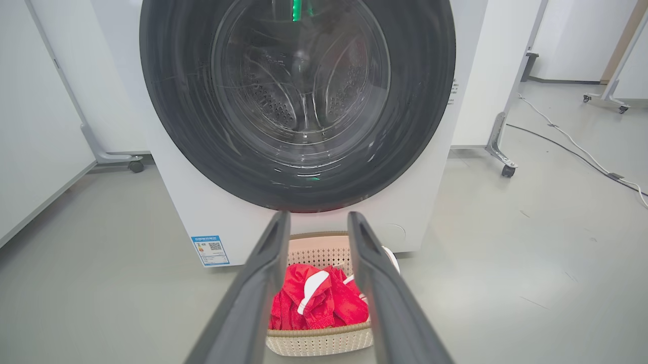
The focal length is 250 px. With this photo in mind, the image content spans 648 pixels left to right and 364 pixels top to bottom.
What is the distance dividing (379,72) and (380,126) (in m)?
0.086

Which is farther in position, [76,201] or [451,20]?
[76,201]

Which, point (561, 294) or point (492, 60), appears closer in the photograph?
point (561, 294)

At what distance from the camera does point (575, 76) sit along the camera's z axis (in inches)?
98.22

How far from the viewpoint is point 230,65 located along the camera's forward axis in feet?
1.303

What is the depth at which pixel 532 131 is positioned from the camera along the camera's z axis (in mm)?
1451

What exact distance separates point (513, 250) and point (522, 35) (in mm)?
759

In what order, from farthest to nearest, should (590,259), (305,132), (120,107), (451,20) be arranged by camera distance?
1. (120,107)
2. (590,259)
3. (305,132)
4. (451,20)

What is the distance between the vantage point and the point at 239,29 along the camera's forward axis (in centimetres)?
36.8

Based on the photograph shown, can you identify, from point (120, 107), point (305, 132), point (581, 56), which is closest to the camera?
point (305, 132)

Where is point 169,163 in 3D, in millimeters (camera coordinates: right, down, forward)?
(-287, -59, 454)

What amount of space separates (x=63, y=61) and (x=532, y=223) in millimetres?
1716

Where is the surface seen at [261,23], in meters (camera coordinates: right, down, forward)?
(-0.095, -0.262, 0.369)

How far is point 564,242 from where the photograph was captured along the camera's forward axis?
28.09 inches

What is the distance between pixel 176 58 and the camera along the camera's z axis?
0.346 metres

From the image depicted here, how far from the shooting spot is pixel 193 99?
0.383 meters

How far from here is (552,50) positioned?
2.363m

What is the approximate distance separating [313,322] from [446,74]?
1.478 ft

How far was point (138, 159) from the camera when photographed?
1079mm

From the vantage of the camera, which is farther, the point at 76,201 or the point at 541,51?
the point at 541,51

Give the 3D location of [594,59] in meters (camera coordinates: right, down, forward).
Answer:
(2.799, -1.418, 2.386)

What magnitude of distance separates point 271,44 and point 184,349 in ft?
1.915

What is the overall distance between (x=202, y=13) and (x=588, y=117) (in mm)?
2469
